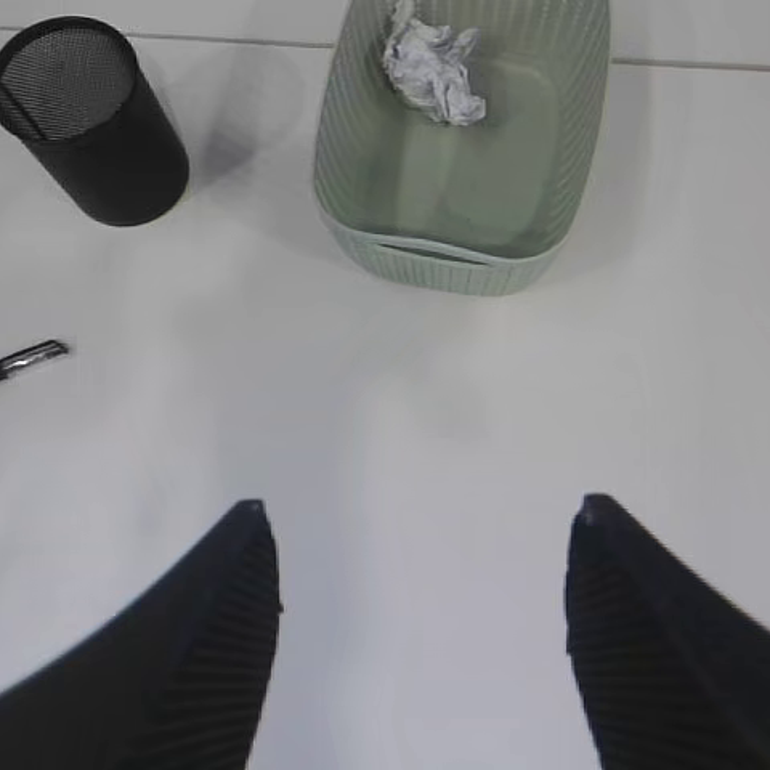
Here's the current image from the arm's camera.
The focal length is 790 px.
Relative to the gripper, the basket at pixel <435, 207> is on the right.
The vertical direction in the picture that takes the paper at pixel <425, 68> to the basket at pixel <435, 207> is down.
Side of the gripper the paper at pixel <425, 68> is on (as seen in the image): right
